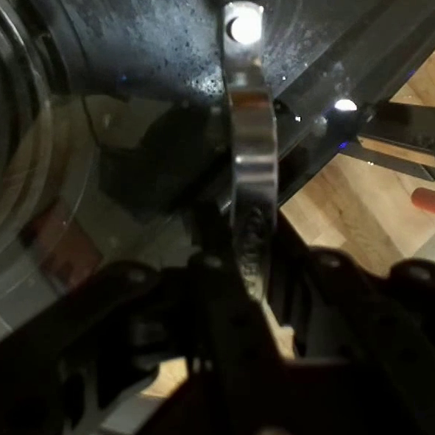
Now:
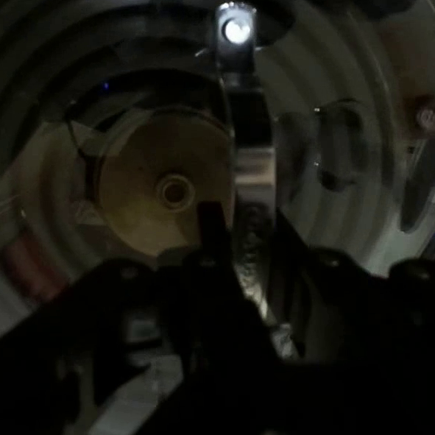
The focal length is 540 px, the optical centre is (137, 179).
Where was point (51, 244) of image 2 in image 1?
out of view
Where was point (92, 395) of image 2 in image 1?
on the gripper
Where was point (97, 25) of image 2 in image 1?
out of view
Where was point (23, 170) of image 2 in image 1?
out of view
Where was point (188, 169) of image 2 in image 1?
out of view
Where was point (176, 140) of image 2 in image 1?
out of view
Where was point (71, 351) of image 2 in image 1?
on the gripper
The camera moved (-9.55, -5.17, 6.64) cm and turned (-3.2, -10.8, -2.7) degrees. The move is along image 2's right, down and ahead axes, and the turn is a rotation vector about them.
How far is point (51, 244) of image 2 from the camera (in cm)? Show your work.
In image 1: out of view, so can't triangulate
Depth by eye ≈ 22.5 cm
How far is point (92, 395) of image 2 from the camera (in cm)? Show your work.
In image 1: it moves with the camera, so can't triangulate
Depth by eye ≈ 10.4 cm
